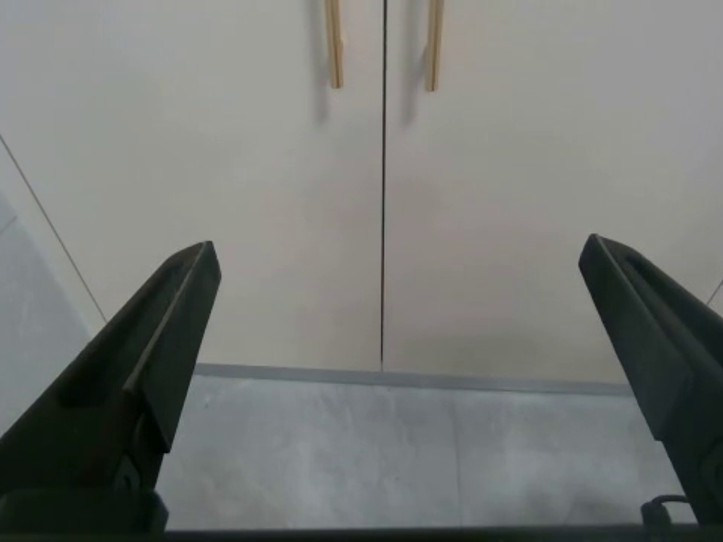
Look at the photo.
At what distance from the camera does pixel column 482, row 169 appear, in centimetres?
I'd say 45.9 centimetres.
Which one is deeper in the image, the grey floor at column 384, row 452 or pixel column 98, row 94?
The grey floor at column 384, row 452.
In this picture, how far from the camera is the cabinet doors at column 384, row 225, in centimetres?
It's roughly 50.9 centimetres from the lens.
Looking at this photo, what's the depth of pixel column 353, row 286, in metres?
Approximately 0.573 metres.
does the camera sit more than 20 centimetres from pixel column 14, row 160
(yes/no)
Yes.
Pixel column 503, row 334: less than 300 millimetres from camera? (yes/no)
No.
